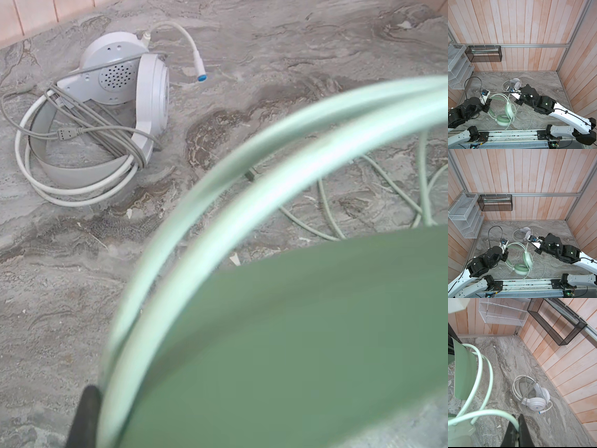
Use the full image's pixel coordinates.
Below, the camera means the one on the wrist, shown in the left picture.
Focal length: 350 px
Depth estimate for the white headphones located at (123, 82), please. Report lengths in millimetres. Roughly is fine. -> Depth: 452 millimeters.
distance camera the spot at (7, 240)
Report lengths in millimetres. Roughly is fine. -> About 359 millimeters.
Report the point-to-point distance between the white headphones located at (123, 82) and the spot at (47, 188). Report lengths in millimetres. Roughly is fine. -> Best guess: 184 millimeters.
